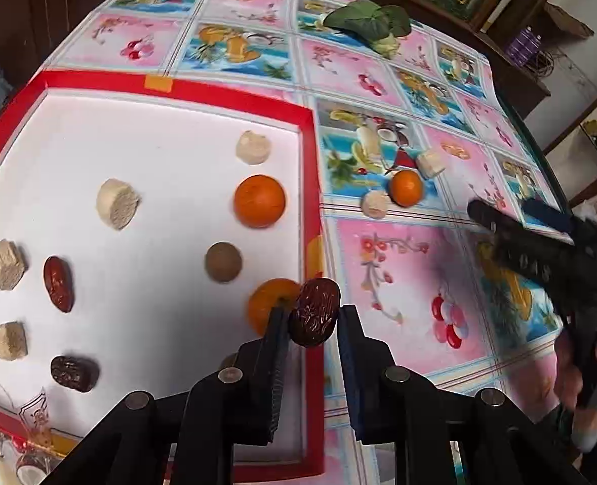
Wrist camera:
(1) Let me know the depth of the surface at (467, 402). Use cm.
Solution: Looks like 6 cm.
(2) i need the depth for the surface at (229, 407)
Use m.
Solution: Approximately 0.07 m.
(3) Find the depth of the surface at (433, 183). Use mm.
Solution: Approximately 296 mm.
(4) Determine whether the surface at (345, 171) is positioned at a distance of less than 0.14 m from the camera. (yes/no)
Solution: No.
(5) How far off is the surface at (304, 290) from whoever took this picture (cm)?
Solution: It's about 12 cm away.
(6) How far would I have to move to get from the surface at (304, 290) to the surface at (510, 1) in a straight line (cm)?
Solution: ~188 cm
